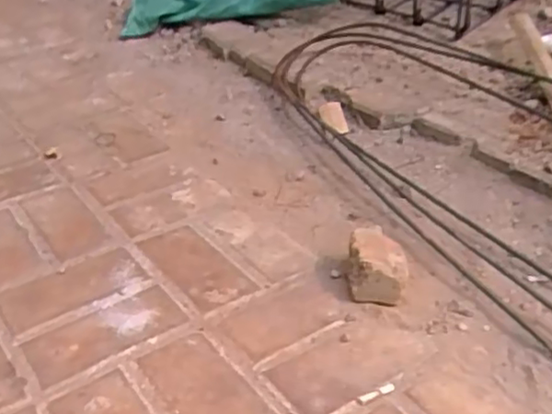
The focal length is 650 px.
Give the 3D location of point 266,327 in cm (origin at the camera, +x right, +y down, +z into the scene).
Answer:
(-1.2, 14.7, 80.0)

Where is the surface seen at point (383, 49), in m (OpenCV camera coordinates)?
(0.222, -0.328, 1.386)

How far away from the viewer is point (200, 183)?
1.120m

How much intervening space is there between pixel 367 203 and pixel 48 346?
0.513m

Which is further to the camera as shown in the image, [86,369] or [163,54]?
[163,54]

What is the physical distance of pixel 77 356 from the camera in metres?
0.764

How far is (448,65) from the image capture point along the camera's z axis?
1.293 meters

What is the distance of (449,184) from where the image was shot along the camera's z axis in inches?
41.57

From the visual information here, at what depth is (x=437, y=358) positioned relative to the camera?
76.3 centimetres

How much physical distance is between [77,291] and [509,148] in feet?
2.285

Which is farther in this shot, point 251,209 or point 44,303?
point 251,209

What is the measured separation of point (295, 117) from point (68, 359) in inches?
26.05

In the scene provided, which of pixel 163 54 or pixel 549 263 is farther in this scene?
pixel 163 54

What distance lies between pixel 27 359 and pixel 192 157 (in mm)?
533

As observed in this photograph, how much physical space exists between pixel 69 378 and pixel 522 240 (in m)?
0.629

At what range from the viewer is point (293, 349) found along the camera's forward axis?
0.770 metres

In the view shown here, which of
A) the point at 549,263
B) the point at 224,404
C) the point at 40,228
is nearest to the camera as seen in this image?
the point at 224,404

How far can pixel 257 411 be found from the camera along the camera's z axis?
68.4 cm

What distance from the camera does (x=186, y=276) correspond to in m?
0.878

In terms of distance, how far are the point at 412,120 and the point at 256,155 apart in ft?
0.920

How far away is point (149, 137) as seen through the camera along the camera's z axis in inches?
50.14

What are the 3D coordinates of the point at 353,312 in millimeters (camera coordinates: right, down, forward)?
(97, 132, 823)

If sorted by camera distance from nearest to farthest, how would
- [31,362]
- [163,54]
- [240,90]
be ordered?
1. [31,362]
2. [240,90]
3. [163,54]
